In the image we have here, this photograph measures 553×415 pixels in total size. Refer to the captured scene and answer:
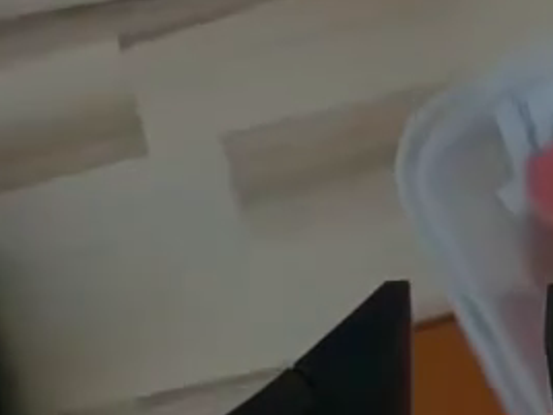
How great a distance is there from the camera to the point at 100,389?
0.291 metres

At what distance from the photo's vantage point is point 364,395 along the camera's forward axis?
6.8cm

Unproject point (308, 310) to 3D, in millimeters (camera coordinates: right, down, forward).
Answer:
(13, 40, 264)

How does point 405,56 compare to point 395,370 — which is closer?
point 395,370

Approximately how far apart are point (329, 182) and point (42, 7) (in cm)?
12.9

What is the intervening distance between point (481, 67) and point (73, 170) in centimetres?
16.3

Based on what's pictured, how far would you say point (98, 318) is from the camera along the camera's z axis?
11.31 inches

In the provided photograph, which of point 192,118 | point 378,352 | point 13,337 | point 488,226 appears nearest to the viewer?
point 378,352

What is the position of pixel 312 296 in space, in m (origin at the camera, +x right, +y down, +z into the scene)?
(0.015, 0.034, 0.263)

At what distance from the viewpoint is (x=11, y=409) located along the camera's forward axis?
301 millimetres

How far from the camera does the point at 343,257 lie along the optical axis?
0.847 ft

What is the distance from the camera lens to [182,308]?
0.277 meters

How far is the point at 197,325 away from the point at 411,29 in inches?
5.58

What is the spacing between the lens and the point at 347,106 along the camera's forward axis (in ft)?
0.826

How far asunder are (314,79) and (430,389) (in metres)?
0.127

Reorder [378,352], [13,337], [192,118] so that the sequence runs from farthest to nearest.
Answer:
[13,337], [192,118], [378,352]

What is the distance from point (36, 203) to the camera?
0.288m

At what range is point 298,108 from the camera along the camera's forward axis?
0.843 ft

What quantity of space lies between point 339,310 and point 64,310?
0.111m

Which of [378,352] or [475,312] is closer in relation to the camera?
[378,352]

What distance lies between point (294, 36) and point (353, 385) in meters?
0.202

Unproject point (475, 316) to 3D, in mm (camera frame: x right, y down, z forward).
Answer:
(76, 42, 247)

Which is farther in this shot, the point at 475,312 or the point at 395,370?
the point at 475,312
